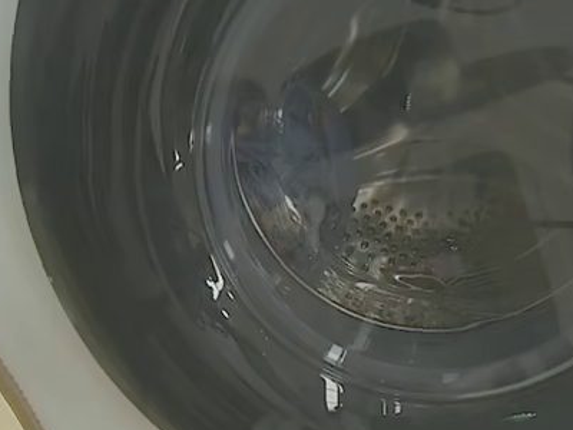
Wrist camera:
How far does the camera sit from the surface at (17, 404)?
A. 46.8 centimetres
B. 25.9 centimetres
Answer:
A
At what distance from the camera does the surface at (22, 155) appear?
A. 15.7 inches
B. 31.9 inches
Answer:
A
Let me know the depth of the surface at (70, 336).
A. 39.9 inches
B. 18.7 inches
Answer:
B
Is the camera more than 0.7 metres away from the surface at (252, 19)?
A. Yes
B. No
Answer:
B
